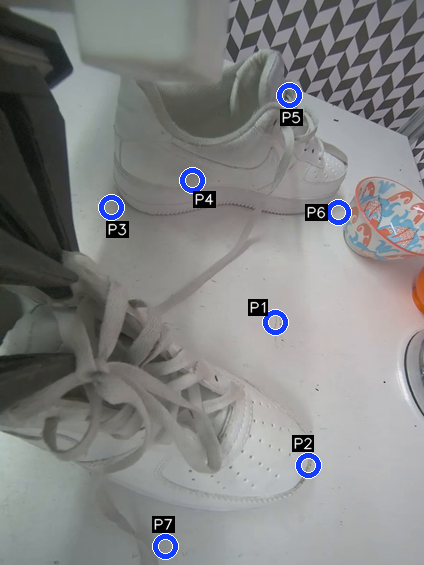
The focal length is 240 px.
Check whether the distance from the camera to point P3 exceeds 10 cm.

yes

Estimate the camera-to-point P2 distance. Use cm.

approximately 16.0 cm

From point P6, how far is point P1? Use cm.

approximately 21.1 cm

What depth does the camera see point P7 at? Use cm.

approximately 15.0 cm

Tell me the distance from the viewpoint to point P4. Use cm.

approximately 23.8 cm

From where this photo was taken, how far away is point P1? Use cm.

approximately 25.0 cm

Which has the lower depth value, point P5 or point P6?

point P5

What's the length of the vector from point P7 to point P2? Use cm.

approximately 10.8 cm

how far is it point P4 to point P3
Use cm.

approximately 8.4 cm

